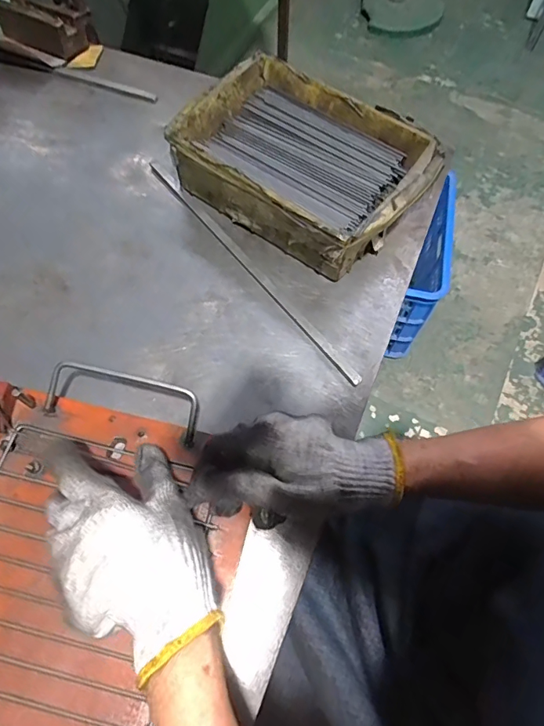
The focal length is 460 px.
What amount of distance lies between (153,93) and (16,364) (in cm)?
41.3

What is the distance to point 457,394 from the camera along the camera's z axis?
119.5 cm

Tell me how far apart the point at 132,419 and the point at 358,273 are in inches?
10.98

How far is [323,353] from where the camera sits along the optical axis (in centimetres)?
44.9

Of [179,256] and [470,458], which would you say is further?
[179,256]

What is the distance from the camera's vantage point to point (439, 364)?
122.9 cm

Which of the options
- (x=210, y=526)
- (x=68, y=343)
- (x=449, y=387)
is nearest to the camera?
(x=210, y=526)

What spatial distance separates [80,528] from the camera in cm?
28.8

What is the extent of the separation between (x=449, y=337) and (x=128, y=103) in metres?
0.99

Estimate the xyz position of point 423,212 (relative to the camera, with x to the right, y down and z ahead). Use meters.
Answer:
(0.176, -0.174, 0.530)

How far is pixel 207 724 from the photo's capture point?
0.24m

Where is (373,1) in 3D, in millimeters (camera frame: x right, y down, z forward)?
(432, -1540, 1945)

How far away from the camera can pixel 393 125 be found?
0.49 meters

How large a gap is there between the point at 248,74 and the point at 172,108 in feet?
0.39

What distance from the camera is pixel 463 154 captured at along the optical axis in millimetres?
1550

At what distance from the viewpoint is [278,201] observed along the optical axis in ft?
1.44

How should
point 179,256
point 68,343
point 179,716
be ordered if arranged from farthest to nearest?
point 179,256
point 68,343
point 179,716

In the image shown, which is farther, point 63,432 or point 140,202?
point 140,202

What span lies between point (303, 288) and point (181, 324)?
0.13 metres

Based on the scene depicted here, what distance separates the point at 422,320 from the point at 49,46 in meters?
0.85

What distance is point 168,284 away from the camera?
18.95 inches

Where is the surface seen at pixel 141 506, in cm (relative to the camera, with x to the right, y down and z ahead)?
(-8.7, 9.5, 30.3)
